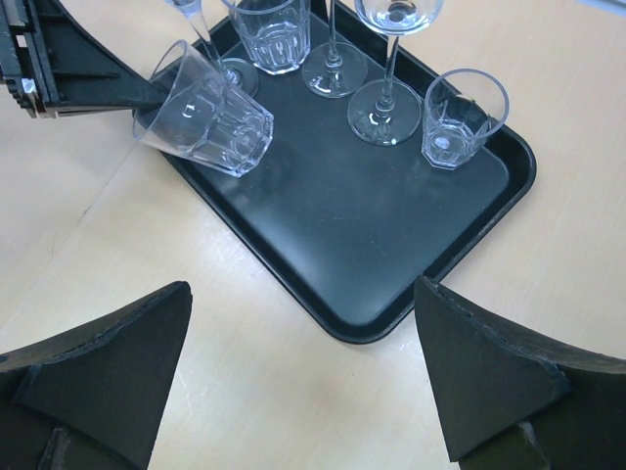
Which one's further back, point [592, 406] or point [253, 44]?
point [253, 44]
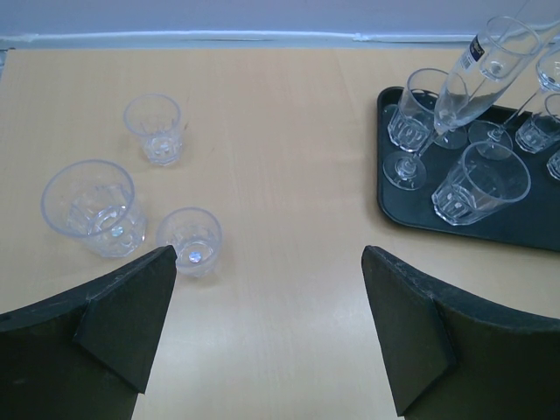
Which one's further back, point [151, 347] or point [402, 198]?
point [402, 198]
